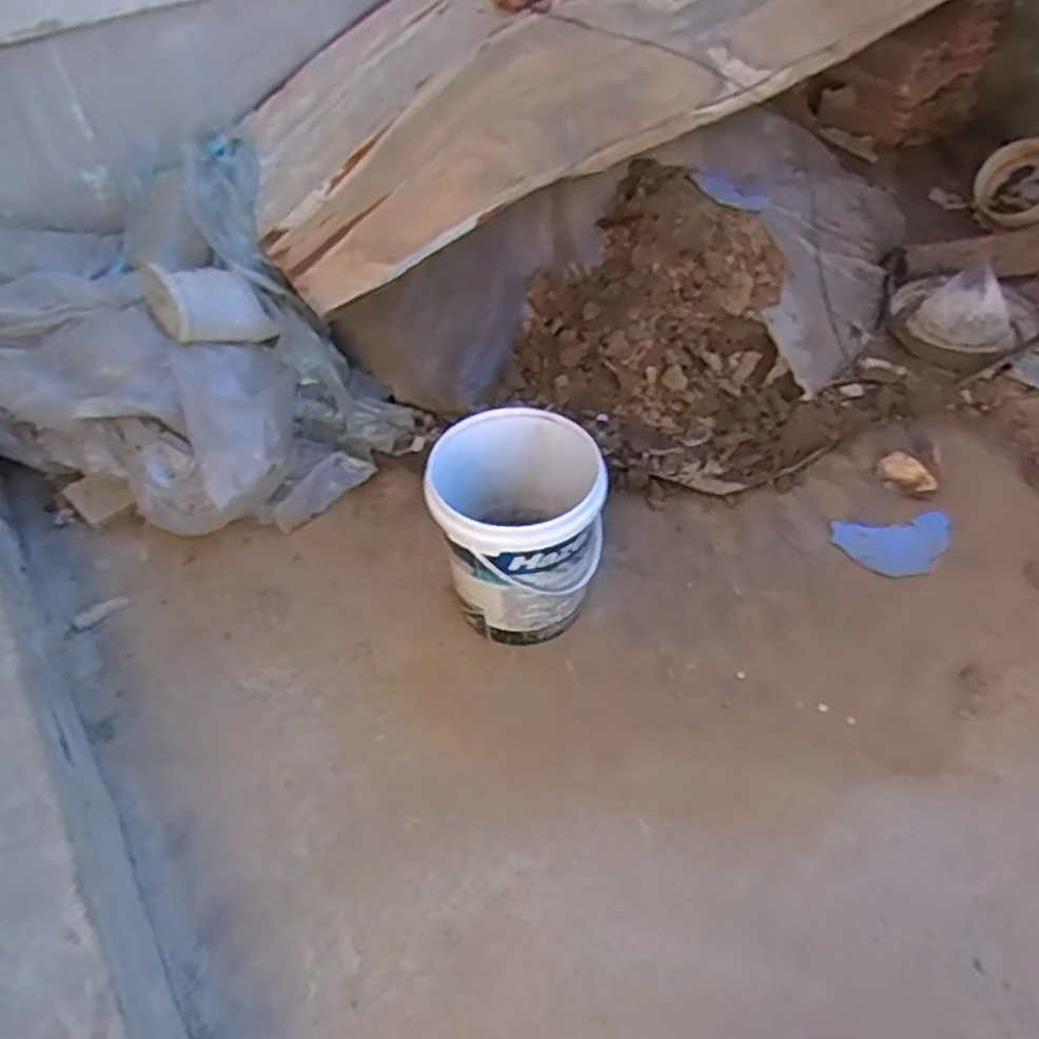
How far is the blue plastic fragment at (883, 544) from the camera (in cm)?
173.9
